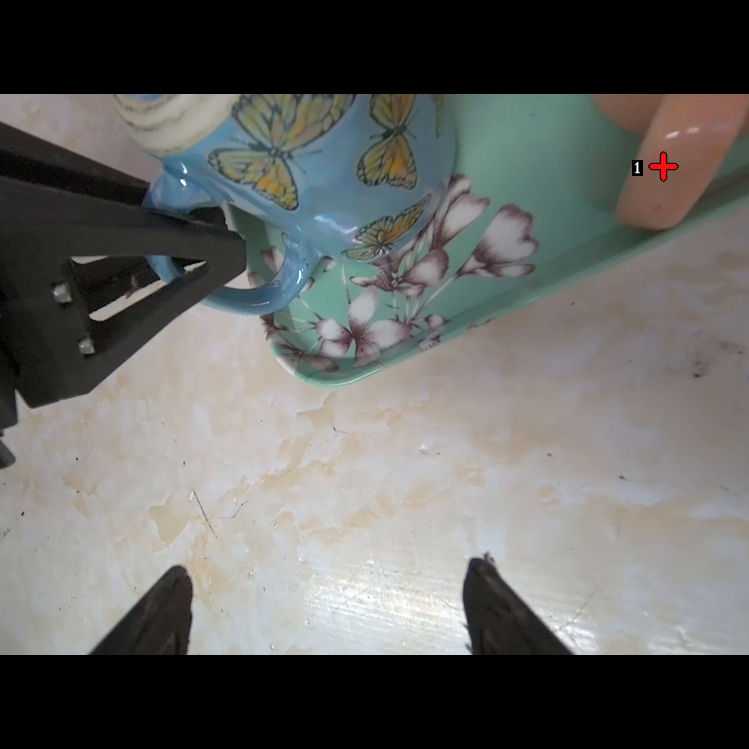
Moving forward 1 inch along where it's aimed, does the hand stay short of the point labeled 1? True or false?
True
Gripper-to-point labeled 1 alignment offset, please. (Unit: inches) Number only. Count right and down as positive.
[3.7, -3.4]
